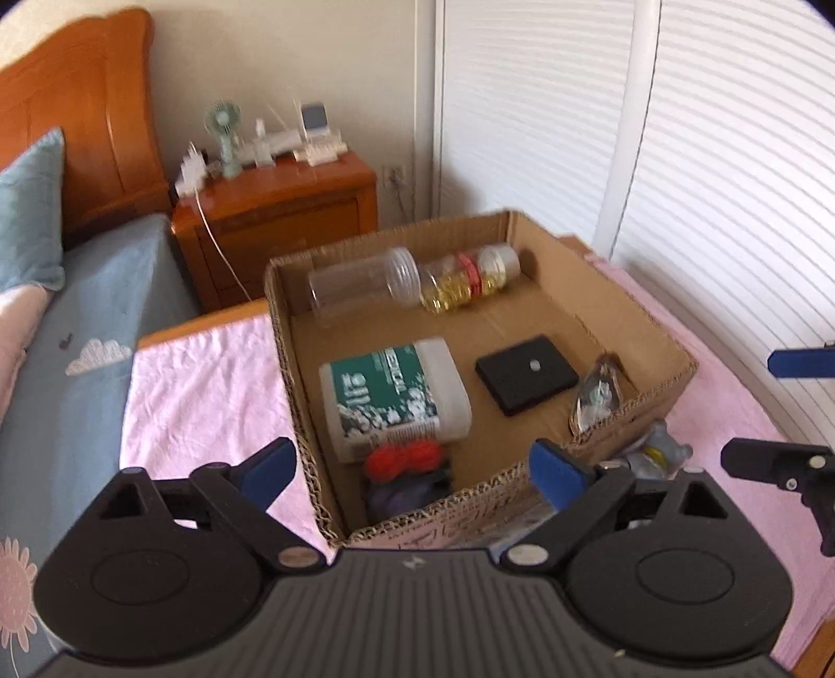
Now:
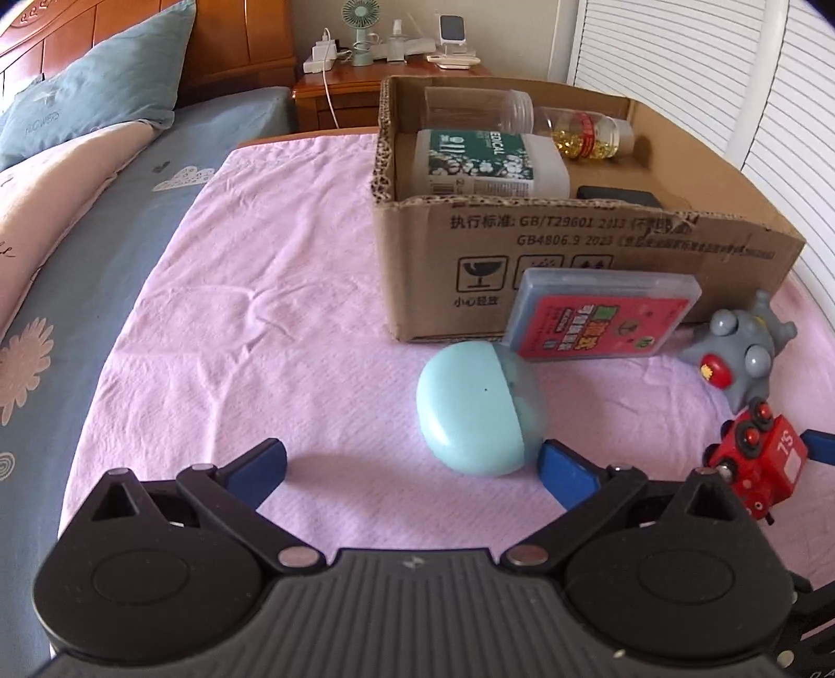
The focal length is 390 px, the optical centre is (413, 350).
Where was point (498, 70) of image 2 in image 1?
[366, 149]
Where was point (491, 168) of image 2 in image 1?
[398, 417]
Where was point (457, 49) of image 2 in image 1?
[322, 139]
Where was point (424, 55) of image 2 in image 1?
[291, 152]
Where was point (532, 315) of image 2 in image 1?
hidden
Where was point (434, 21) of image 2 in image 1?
[295, 109]
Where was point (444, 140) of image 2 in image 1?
[347, 383]
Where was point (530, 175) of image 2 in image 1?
[434, 411]
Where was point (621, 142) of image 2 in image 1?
[507, 271]
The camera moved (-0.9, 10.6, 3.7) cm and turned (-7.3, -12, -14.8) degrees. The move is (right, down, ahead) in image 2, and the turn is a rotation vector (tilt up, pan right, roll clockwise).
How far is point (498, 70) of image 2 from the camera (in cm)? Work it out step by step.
Match in image 1: (366, 149)
Lens distortion: too large to triangulate
Depth by eye ~ 99.5 cm
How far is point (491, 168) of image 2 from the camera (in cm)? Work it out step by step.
Match in image 1: (398, 417)
Lens distortion: too large to triangulate
Depth by eye ~ 18.2 cm
